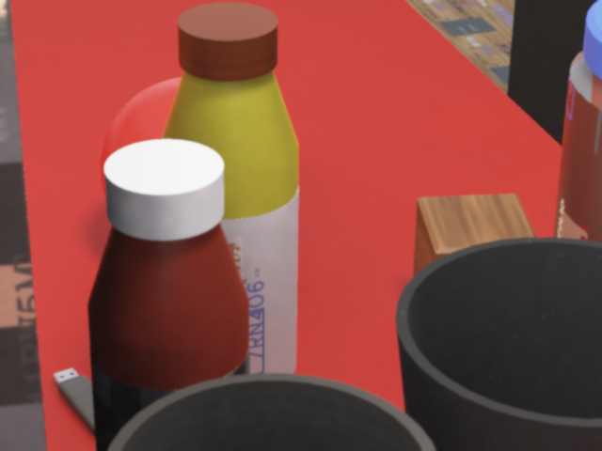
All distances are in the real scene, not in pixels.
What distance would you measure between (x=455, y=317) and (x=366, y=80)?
1.146 ft

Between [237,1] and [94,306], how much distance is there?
18.34 inches

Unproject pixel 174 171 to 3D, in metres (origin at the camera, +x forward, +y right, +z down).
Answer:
(0.407, -0.032, -0.014)

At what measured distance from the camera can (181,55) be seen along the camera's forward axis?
1.581ft

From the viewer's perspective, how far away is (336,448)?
387 millimetres

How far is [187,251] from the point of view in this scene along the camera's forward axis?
1.337ft

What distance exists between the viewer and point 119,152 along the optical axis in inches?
16.37

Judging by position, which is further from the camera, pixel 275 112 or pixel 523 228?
pixel 523 228

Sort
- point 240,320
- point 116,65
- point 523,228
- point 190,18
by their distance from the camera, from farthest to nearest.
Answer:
point 116,65 > point 523,228 > point 190,18 > point 240,320

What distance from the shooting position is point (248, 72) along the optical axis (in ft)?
1.562

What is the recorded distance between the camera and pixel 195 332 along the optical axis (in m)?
0.412

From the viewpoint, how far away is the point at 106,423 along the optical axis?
0.432m

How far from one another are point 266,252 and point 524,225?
11.3cm

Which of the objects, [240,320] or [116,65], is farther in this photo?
[116,65]

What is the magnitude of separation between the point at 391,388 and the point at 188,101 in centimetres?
13.5

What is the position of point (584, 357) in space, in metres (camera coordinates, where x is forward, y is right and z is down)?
(0.454, 0.079, 0.037)

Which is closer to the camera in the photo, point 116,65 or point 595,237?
point 595,237

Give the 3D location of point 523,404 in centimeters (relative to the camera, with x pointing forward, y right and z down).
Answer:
(46.2, 6.3, 5.1)

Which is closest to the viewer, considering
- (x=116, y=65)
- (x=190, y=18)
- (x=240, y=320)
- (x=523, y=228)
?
(x=240, y=320)

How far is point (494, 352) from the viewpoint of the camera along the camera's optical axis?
17.86 inches

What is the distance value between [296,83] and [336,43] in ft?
0.171

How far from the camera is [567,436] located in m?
0.373

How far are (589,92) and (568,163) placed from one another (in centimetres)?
2.8
